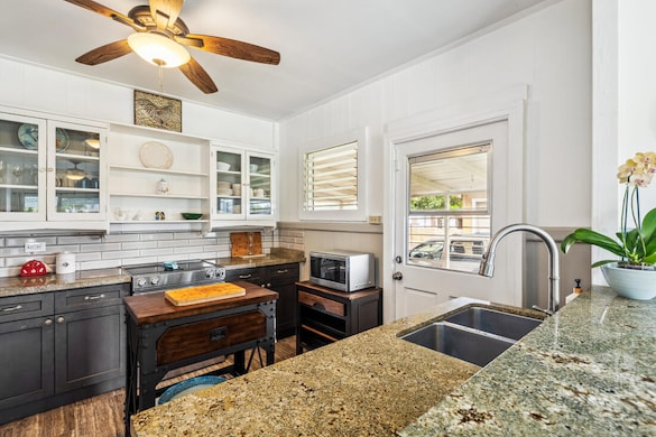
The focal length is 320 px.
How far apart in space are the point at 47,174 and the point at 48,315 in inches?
42.8

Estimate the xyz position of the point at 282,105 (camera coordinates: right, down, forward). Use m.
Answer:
(-0.51, -1.26, 3.62)

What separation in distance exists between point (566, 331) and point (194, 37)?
7.07 feet

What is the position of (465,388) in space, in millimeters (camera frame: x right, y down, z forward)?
(242, 297, 556)

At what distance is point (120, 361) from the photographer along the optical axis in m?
2.58

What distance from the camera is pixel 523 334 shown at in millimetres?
1538

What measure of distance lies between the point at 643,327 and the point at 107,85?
12.9ft

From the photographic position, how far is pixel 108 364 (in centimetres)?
253

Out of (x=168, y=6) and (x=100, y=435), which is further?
(x=100, y=435)

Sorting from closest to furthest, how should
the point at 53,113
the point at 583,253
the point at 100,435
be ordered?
the point at 583,253 < the point at 100,435 < the point at 53,113

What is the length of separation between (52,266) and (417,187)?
3.14m

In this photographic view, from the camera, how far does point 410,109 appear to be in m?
2.62

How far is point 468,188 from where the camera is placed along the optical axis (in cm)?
223

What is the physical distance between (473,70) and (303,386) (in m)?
2.28

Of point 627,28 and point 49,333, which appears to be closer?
point 627,28

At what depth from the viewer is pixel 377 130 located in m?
2.91

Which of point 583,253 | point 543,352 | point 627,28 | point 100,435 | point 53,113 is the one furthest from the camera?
point 53,113

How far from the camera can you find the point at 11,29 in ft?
7.26

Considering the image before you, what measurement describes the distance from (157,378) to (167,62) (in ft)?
5.68

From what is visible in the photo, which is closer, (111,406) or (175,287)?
(111,406)

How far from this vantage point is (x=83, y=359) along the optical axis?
7.99ft

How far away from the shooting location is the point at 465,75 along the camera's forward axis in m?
2.26

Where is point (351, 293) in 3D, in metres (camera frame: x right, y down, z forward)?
(0.20, 0.63, 2.70)
